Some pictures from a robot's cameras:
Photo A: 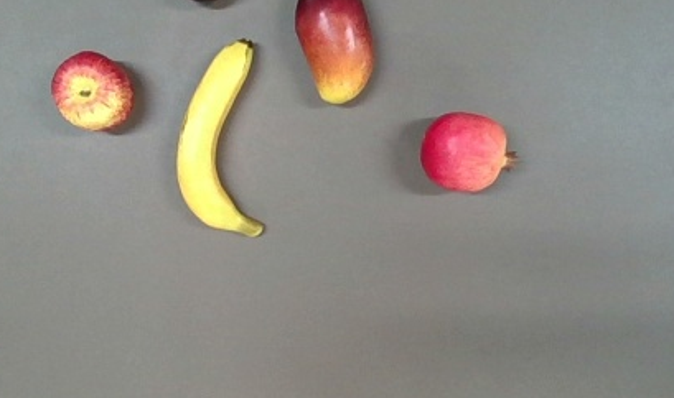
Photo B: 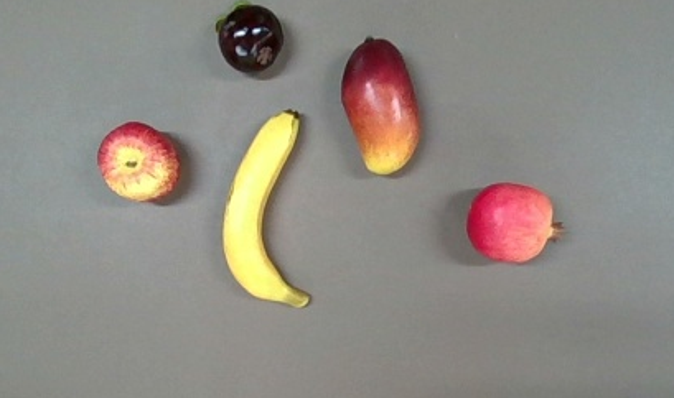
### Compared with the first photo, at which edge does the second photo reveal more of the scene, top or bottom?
top

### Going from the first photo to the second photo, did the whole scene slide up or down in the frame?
down

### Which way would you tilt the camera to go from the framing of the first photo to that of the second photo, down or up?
up

